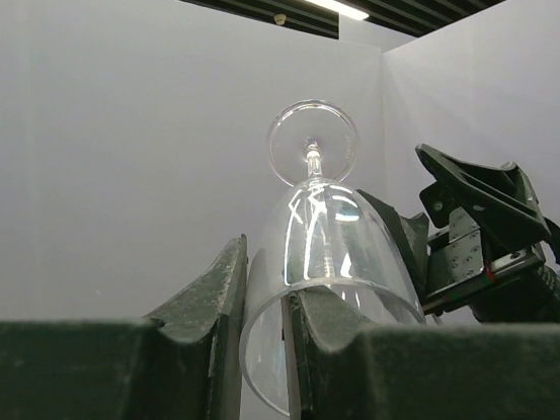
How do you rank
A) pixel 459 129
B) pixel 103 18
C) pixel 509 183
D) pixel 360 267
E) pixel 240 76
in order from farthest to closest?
pixel 459 129 > pixel 240 76 > pixel 103 18 > pixel 509 183 > pixel 360 267

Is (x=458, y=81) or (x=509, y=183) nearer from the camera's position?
(x=509, y=183)

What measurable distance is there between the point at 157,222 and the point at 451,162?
0.555 m

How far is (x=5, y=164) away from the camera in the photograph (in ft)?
1.784

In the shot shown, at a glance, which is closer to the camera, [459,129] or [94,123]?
[94,123]

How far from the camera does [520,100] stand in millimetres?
760

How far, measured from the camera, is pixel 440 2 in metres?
3.362

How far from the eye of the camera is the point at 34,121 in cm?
57.2

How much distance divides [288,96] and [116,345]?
89.1 cm

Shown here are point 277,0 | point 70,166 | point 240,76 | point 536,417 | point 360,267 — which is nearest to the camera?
point 536,417

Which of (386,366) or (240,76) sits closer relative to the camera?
(386,366)

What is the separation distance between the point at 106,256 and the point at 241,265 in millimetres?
576

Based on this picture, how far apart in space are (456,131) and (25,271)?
85.9 cm

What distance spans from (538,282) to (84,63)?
0.668 m

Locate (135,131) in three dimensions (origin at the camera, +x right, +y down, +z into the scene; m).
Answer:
(-0.248, -0.135, 0.671)

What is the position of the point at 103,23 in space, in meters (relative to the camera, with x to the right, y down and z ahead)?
(-0.296, -0.313, 0.648)

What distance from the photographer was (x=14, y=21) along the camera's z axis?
0.564m

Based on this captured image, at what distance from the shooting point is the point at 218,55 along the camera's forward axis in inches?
30.75

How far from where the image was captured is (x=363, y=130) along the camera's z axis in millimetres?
1009

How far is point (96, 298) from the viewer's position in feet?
2.019

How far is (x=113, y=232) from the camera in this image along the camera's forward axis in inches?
25.15

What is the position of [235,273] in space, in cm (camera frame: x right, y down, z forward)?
(-1.3, 1.8, 11.3)

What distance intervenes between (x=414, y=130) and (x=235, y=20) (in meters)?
0.493
